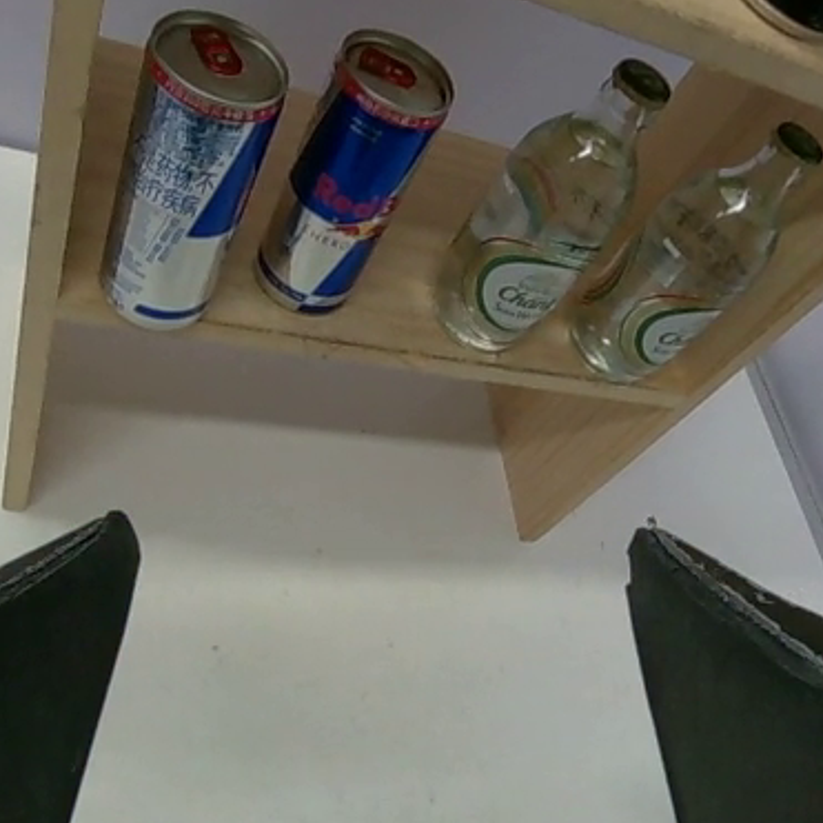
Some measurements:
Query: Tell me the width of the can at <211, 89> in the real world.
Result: 5.1 centimetres
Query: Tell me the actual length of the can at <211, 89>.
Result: 13.8 centimetres
